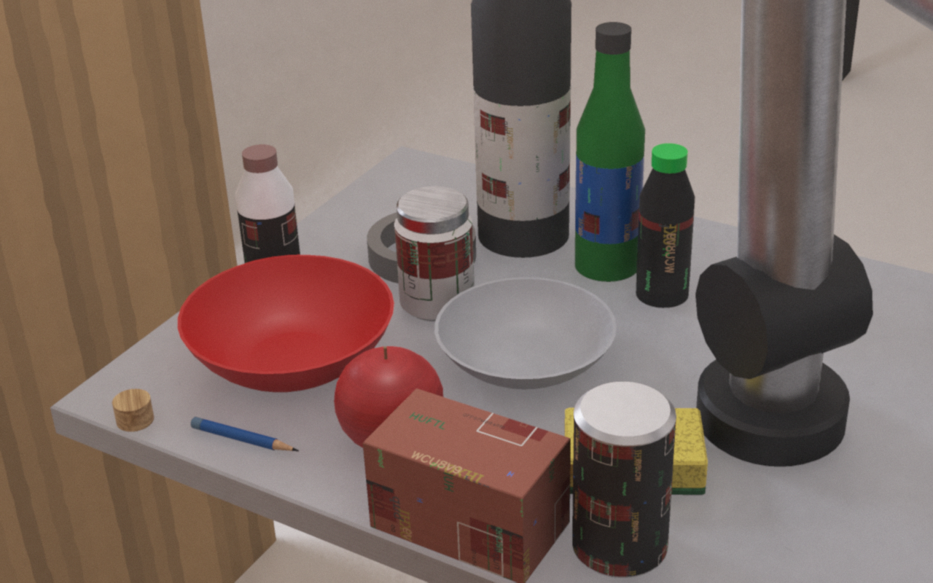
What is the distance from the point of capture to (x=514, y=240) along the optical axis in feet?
4.195

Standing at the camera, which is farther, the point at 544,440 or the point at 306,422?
the point at 306,422

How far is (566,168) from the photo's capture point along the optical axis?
4.152 ft

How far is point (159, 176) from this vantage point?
1.574 m

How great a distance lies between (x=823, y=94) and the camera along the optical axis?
903 millimetres

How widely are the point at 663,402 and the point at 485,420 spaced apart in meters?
0.132

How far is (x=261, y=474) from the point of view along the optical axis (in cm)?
103.5

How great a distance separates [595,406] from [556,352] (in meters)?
0.258

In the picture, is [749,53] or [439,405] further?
[439,405]

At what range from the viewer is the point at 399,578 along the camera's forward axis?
1.927 m

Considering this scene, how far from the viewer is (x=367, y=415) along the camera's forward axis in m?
1.006

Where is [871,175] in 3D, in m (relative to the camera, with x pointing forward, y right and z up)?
(2.879, 0.847, 0.242)

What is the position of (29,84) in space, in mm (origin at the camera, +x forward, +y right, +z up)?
(1368, -434, 206)

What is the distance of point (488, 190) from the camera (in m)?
1.265

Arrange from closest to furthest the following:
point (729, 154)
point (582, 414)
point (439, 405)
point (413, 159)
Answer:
1. point (582, 414)
2. point (439, 405)
3. point (413, 159)
4. point (729, 154)

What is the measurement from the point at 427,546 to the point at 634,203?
401 millimetres

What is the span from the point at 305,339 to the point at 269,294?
5.7 cm
